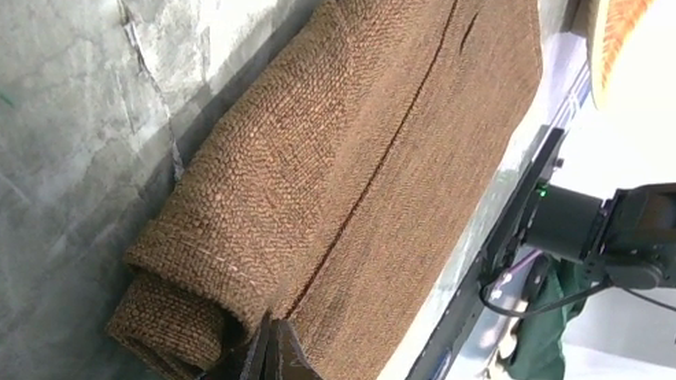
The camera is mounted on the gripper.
### From the tips of the fingers, how far is it to the brown cloth at (269, 231)?
The gap between the jaw tips and the brown cloth at (269, 231) is about 4.3 cm.

